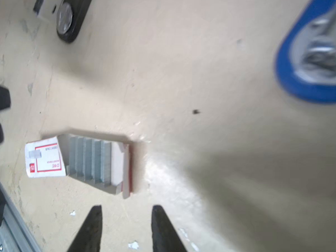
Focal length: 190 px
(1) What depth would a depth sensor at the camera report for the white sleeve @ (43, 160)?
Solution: 19.2 cm
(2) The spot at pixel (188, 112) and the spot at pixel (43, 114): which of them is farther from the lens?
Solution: the spot at pixel (43, 114)
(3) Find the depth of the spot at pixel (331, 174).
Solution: 10.3 cm
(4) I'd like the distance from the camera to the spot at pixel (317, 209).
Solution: 10.6 cm
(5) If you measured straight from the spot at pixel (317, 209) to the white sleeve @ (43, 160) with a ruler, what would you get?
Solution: 22.5 cm
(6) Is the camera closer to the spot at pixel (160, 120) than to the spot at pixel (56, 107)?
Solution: yes
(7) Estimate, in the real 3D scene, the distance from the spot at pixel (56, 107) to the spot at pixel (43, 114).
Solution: 3.3 cm
